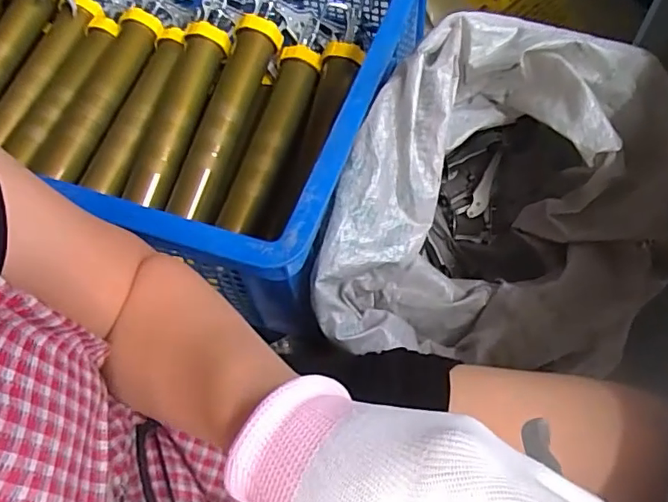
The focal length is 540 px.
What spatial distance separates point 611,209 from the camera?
562 mm

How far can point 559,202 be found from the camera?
22.96 inches

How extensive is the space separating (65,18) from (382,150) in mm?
652

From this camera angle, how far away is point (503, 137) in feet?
2.398

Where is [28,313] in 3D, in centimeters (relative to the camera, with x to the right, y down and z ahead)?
(-12.3, 2.5, 22.6)

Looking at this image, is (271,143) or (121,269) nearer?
(121,269)

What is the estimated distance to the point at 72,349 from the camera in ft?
0.881

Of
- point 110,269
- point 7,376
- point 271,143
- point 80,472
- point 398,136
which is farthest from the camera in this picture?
point 271,143

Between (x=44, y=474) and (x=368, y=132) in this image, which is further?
(x=368, y=132)

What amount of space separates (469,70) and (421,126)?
93 mm

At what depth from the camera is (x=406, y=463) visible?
168 mm

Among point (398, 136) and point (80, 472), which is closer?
point (80, 472)

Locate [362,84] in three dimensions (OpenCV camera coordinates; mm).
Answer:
(30, -169, 546)

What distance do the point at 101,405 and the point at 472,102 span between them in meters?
0.506

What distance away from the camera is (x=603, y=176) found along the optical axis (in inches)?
20.69

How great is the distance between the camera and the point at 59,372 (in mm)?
252

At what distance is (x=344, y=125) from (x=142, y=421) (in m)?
0.317

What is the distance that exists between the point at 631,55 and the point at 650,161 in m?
0.112

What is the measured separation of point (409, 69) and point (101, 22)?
1.908ft

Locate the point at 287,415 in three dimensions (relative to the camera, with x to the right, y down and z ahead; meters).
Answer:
(-0.017, 0.061, 0.205)

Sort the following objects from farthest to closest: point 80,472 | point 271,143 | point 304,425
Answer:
point 271,143
point 80,472
point 304,425

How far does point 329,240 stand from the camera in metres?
0.511

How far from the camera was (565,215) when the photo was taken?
0.575 metres
